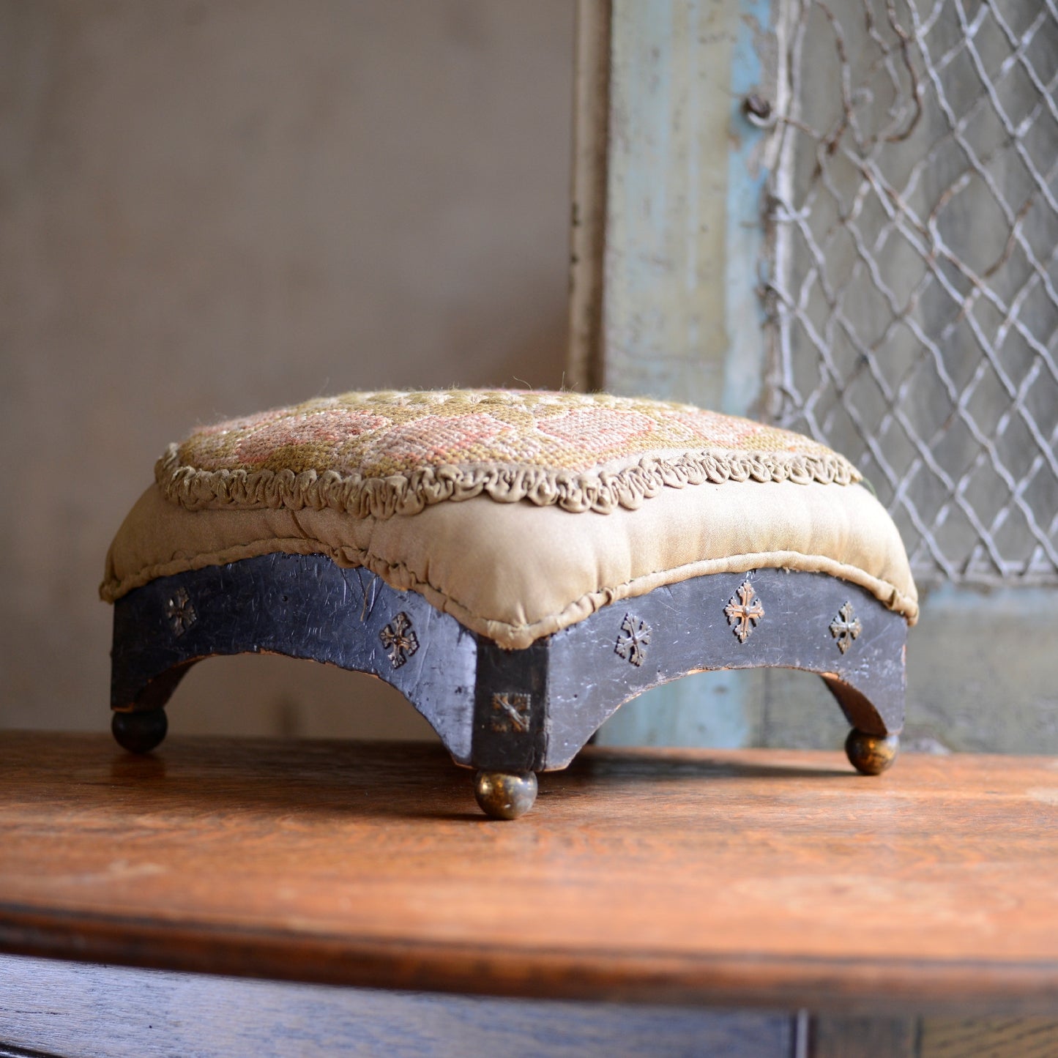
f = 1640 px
How about the brass ball foot at pixel (504,793), does it exceed 4 cm across? Write 1 for yes and 0 for no.
Answer:
0
Can you estimate how long the needlepoint cushion is (centimeters)?
Answer:
Approx. 33.0 cm.
How far away from the viewer does the brass ball foot at pixel (504,793) sit (centimeters)?
Answer:
Approx. 68.6 cm.
How long is the looped fringe trim, as best you can tell (centimeters)?
Answer:
Approx. 30.2 cm.
